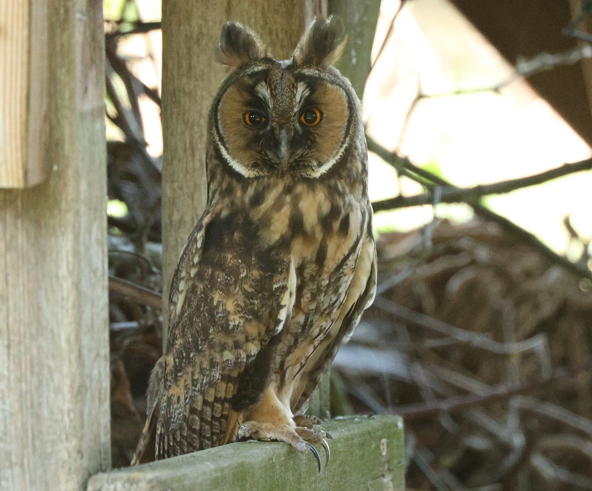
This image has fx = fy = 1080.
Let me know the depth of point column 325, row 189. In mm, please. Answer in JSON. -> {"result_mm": 702}
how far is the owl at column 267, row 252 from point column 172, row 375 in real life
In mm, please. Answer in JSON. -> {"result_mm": 107}
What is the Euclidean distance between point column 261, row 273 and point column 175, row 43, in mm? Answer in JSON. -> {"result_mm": 176}
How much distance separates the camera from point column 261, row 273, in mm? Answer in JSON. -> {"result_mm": 676}
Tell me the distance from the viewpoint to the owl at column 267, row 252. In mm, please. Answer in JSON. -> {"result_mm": 679}
